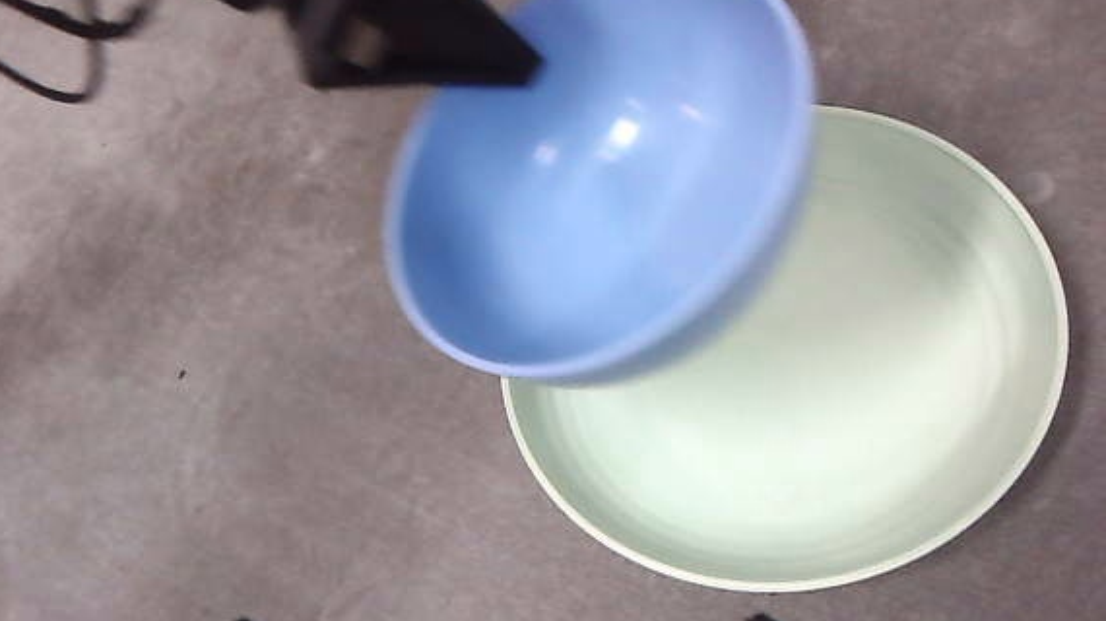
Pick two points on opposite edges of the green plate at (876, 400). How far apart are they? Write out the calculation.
Actual size ~ 18.7 cm
Opposite edges: (621, 552), (1022, 208)
Size in pixels = sqrt((1022 - 621)**2 + (552 - 208)**2) = 528 px
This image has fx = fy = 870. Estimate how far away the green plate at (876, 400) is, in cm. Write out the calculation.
Distance from the camera = focal length * actual size / size in pixels = 870 * 18.7 / 528 = 30.8 cm
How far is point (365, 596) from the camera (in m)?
0.361
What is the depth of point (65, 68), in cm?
55.4
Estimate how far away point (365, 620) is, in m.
0.358
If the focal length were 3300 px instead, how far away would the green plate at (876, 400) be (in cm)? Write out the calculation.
Distance from the camera = focal length * actual size / size in pixels = 3300 * 18.7 / 528 = 116.9 cm
